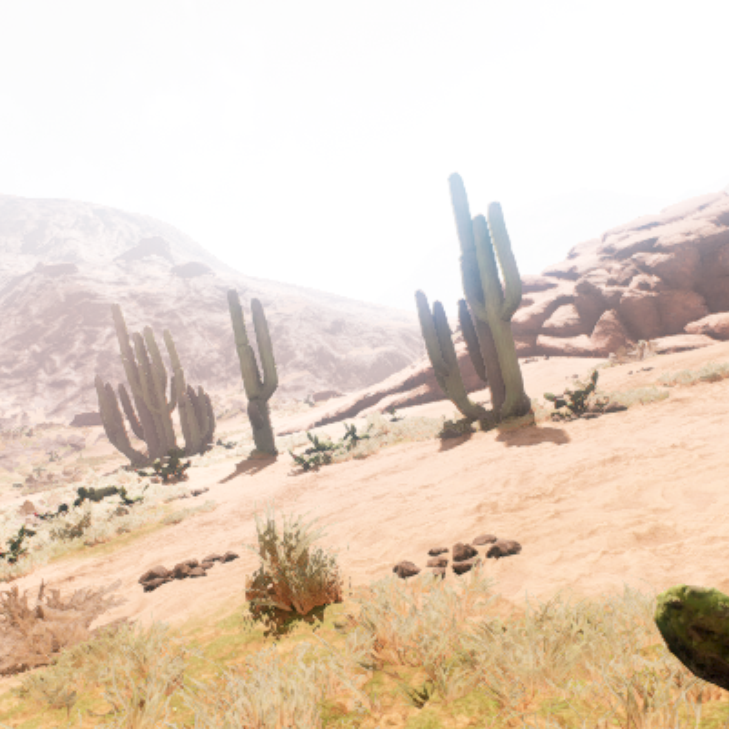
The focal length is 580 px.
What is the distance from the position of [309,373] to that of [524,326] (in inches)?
1154

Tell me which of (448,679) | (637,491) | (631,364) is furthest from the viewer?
(631,364)

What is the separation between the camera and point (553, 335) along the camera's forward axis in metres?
20.1

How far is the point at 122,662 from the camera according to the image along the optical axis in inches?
95.9

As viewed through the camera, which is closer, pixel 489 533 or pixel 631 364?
pixel 489 533

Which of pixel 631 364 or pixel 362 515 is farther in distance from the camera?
pixel 631 364

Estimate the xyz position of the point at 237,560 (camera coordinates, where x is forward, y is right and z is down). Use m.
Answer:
(4.04, -0.93, 1.44)

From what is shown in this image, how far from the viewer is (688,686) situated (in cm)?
140

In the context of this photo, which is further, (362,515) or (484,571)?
(362,515)

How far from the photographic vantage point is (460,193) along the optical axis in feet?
31.1

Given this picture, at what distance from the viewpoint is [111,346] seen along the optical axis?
51.9 meters

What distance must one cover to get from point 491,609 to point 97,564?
4.08 meters

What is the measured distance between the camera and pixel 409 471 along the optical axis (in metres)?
6.26

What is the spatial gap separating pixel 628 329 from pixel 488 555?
17163mm

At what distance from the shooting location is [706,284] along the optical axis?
1778cm

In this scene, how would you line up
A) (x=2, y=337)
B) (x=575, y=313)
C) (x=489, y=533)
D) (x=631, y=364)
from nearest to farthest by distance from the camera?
(x=489, y=533) < (x=631, y=364) < (x=575, y=313) < (x=2, y=337)

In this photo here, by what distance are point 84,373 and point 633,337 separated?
44331 mm

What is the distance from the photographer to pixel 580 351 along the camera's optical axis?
18726mm

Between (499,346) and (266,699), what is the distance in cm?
739

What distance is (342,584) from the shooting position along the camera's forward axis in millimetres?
2837

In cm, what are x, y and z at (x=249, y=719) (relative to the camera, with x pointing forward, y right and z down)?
(174, -37, 115)

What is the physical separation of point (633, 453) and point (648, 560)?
241cm

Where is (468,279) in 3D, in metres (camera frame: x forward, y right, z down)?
(9.07, 1.53, -1.21)
